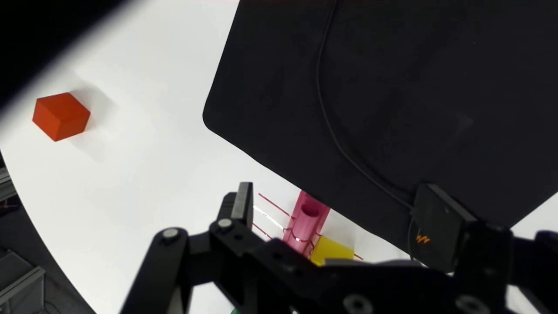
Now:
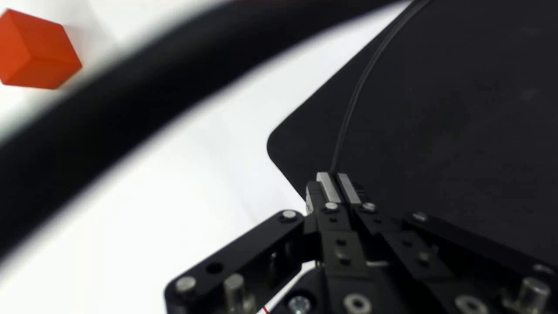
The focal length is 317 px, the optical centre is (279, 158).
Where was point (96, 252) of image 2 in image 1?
[150, 220]
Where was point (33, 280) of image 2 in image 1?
[126, 250]
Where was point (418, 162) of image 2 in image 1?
[287, 99]
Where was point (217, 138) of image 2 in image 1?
[178, 126]
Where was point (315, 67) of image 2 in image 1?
[208, 61]
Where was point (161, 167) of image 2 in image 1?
[158, 155]
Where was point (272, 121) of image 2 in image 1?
[201, 104]
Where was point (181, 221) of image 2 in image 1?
[183, 184]
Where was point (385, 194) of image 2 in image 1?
[279, 126]
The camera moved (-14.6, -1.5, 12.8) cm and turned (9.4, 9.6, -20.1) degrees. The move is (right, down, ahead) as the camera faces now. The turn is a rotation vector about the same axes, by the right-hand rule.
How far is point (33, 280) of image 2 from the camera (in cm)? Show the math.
Match in image 1: (126, 250)
Lens distortion: small
Corrected for the turn = (126, 250) rotated by (-9.4, -9.6, 20.1) degrees = (7, 243)
Disparity in y = 243 − 280 = -37 px
Pixels from centre = 243 − 158 = 85 px
Depth = (focal length × move down − pixels from centre × move ahead) ÷ disparity = (317 × (-1.5) − 85 × 12.8) ÷ (-37) = (-475.5 − 1088) ÷ (-37) = -1563.5 ÷ (-37) = 42.3 cm
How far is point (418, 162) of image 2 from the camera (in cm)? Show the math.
Match in image 1: (287, 99)
Lens distortion: small
Corrected for the turn = (287, 99) rotated by (-9.4, -9.6, 20.1) degrees = (246, 148)
Disparity in x = 246 − 418 = -172 px
Pixels from centre = 246 − 279 = -33 px
Depth = (focal length × move right − pixels from centre × move ahead) ÷ disparity = (317 × (-14.6) − (-33) × 12.8) ÷ (-172) = (-4628.2 − (-422.4)) ÷ (-172) = -4205.8 ÷ (-172) = 24.5 cm
